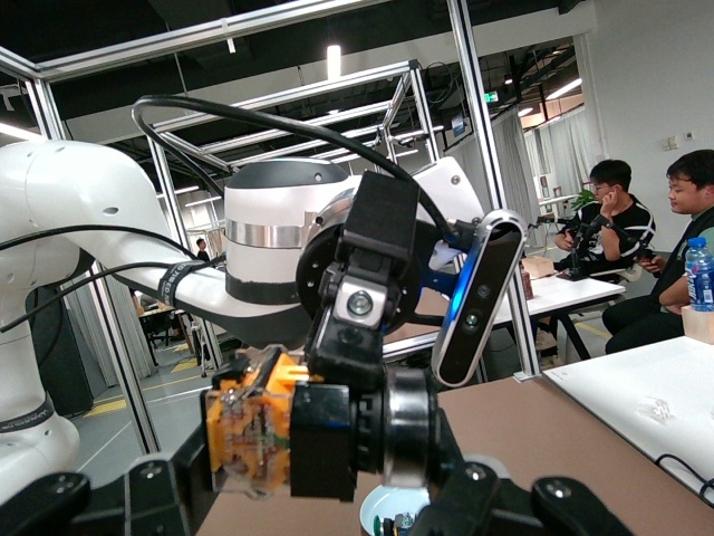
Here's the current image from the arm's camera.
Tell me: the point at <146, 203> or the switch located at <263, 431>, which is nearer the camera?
The switch located at <263, 431>.
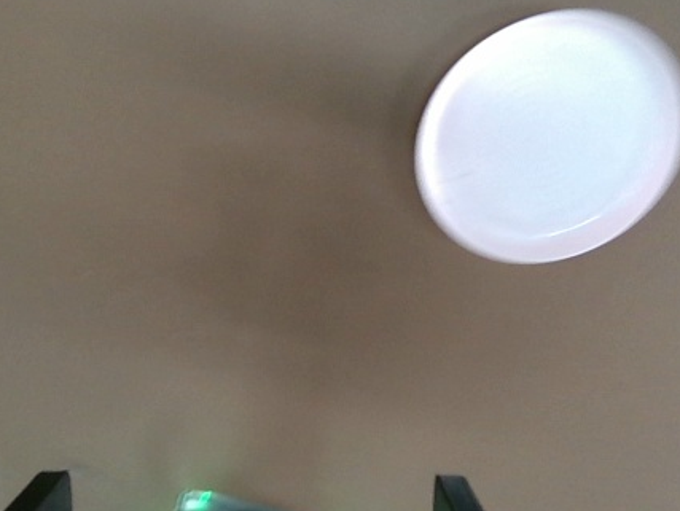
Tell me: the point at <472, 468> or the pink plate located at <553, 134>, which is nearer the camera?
The pink plate located at <553, 134>.
